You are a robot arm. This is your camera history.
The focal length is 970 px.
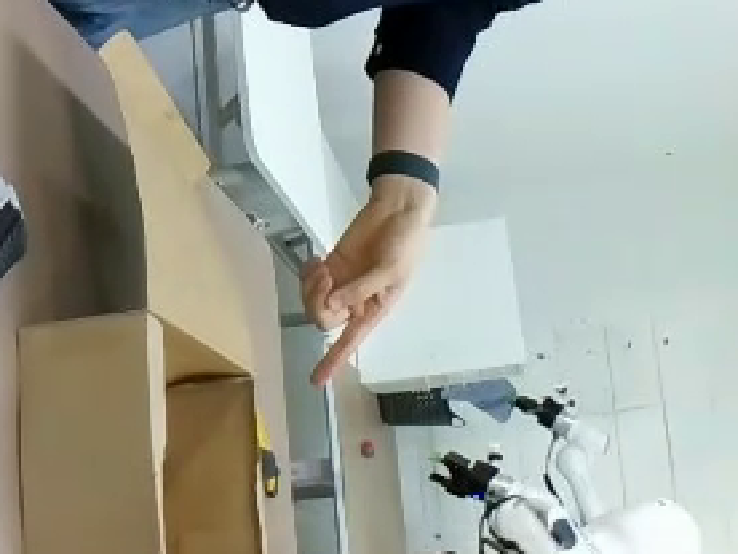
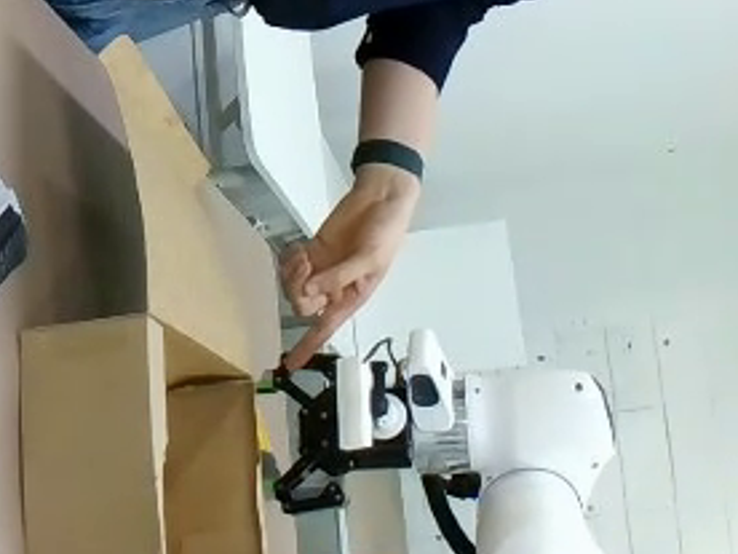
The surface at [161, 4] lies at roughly 2.6 feet from the camera.
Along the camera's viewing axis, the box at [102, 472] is 1.7 feet out.
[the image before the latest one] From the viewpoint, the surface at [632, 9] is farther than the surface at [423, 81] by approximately 5.6 feet.
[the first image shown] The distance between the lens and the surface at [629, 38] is 9.0 feet.
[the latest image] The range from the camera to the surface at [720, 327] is 11.2 feet.
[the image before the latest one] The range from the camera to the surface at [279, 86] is 5.0 feet.
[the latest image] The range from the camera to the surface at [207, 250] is 2.3 feet.
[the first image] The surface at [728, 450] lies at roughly 10.9 feet from the camera.
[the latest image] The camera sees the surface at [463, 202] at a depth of 11.9 feet.
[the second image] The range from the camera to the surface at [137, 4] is 2.6 feet.
